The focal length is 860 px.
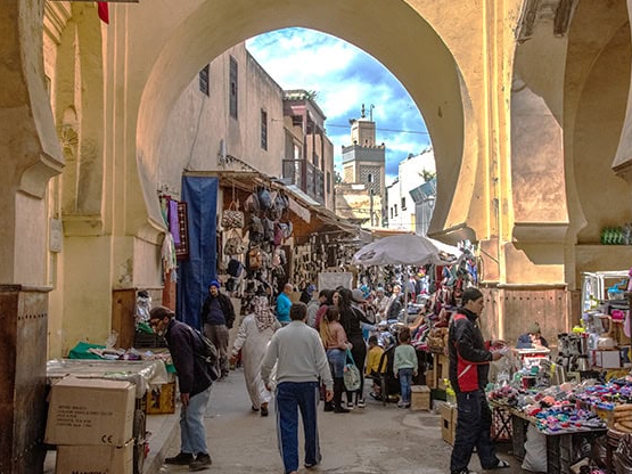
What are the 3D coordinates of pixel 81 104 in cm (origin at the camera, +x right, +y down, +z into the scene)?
(-285, -161, 1063)

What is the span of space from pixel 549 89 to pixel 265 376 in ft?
16.7

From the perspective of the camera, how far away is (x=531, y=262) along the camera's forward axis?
10.9 meters

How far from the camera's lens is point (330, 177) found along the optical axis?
43485 millimetres

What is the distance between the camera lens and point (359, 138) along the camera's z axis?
230 ft

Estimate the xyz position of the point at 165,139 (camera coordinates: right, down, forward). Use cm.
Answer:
(-246, -160, 1430)

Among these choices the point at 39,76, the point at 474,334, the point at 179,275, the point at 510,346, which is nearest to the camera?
the point at 39,76

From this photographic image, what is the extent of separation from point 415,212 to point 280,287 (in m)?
32.0

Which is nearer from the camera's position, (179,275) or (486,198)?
(486,198)

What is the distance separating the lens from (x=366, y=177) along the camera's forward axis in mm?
68403

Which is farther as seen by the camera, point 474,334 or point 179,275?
point 179,275

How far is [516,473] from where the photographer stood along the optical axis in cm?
754

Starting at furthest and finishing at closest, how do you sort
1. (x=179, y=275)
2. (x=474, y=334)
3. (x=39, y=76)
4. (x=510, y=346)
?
(x=179, y=275)
(x=510, y=346)
(x=474, y=334)
(x=39, y=76)

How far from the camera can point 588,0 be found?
1076 cm

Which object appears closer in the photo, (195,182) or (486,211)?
(486,211)

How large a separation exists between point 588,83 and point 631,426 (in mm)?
6779

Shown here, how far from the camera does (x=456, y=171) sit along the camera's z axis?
1213cm

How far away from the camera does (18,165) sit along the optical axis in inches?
216

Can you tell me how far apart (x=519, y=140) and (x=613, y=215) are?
220 centimetres

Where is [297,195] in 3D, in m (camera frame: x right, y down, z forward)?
(-0.43, -0.99, 20.55)

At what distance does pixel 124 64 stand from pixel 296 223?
40.9ft

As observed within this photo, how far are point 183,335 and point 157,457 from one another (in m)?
1.13

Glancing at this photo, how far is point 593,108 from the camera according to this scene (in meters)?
11.7
